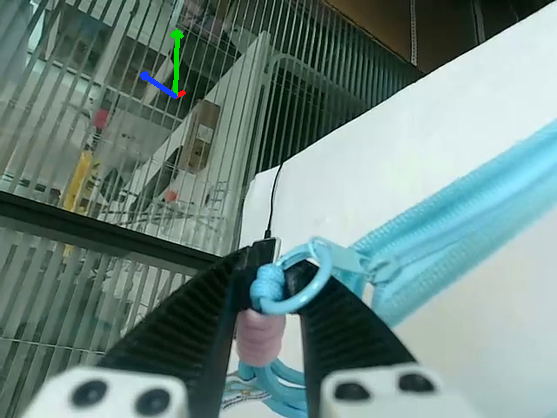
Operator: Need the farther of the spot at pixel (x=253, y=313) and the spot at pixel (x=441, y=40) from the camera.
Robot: spot at pixel (x=441, y=40)
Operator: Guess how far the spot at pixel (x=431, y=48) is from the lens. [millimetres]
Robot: 1597
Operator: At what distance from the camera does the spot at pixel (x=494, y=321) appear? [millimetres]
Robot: 321
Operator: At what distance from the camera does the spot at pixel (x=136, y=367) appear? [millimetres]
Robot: 85
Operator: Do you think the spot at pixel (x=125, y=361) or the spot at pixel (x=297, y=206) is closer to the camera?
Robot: spot at pixel (x=125, y=361)
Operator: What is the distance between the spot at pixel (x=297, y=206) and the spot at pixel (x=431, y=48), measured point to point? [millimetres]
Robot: 1292
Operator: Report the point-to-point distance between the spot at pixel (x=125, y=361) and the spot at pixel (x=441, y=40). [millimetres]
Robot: 1848
